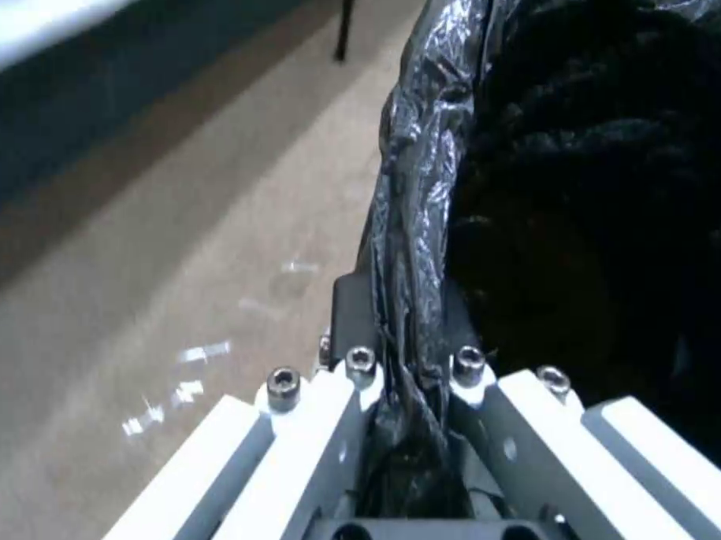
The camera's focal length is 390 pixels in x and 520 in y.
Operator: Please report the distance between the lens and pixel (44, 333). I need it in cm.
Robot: 47.0
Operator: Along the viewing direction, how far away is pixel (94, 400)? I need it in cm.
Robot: 45.0
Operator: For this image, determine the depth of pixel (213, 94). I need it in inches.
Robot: 30.6
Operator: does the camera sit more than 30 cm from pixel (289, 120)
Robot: Yes
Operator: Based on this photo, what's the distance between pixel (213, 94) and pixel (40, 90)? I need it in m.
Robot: 0.487
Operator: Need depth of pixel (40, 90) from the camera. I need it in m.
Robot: 0.316
